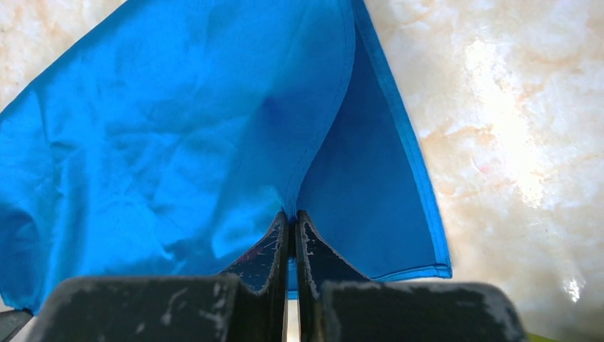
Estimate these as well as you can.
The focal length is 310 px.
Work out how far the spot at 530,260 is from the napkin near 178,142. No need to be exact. 10 in
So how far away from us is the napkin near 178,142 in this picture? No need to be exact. 10 in
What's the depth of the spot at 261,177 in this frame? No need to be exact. 9 in
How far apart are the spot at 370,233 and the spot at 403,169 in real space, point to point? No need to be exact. 2 in
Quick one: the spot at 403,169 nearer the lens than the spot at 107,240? Yes
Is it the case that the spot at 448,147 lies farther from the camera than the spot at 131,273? No
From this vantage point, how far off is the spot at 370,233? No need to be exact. 9 in
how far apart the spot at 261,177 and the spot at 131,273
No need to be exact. 8 in
